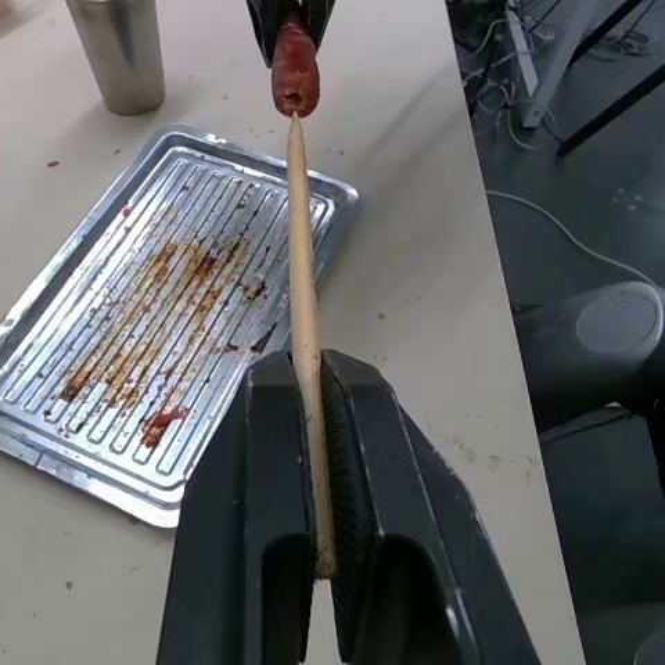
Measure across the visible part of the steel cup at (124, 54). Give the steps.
Real span ≈ 4.8 cm
Endpoints: (88, 59), (160, 50)
Apparent span = √((160 − 88)² + (59 − 50)²) = 73 px
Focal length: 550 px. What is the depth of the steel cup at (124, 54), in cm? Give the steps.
Distance = focal length × real span / apparent span = 550 × 4.8 / 73 = 36.2 cm
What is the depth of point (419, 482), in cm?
6.4
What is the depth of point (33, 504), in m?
0.227
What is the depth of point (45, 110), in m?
0.389
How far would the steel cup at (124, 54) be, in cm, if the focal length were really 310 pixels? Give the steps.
Distance = focal length × real span / apparent span = 310 × 4.8 / 73 = 20.4 cm
